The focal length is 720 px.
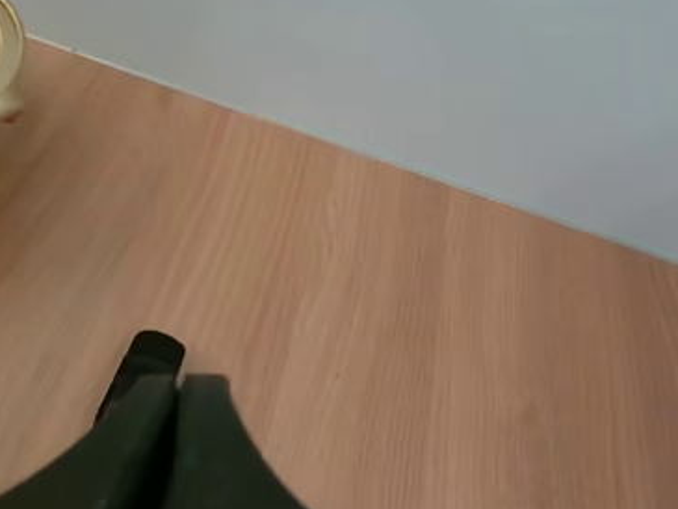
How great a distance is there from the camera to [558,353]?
45.6cm

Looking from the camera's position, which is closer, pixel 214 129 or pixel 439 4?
pixel 439 4

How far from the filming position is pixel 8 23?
37.4 cm

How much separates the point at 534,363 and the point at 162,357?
0.223 meters

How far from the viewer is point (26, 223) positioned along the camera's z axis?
15.38 inches

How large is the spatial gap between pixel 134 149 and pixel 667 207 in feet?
1.175

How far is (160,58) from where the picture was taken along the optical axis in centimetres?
48.1

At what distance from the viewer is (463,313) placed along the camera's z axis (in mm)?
453

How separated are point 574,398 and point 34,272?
316 millimetres

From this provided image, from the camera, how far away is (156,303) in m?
0.387

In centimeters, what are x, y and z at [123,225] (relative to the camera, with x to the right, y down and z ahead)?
(-12.6, -1.7, 41.1)

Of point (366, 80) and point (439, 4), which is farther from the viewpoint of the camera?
point (366, 80)

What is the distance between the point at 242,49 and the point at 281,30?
1.25 inches

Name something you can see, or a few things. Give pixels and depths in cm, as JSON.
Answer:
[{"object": "car", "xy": [147, 355], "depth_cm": 34.9}]

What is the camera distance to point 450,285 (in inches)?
18.26

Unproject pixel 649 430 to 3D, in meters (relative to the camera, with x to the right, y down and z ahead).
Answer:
(0.178, 0.101, 0.442)

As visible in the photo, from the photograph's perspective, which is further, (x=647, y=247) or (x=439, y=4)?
(x=647, y=247)

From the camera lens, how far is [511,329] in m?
0.456
